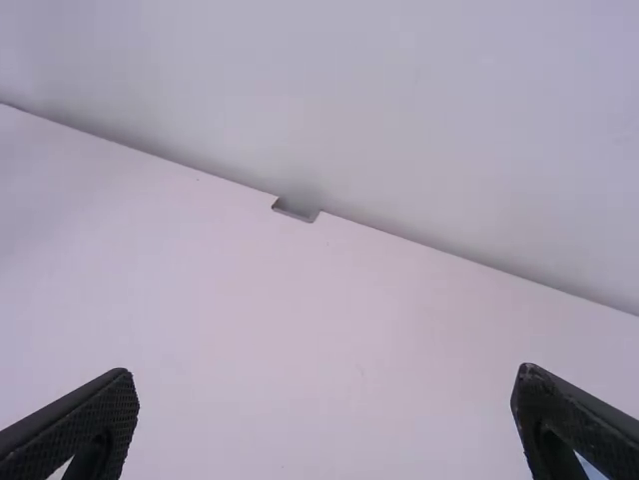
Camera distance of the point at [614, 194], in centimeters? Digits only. 40.6
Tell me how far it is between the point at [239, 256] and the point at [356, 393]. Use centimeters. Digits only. 21.4
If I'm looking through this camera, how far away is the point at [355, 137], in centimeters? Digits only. 48.2
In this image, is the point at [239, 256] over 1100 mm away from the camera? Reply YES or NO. NO
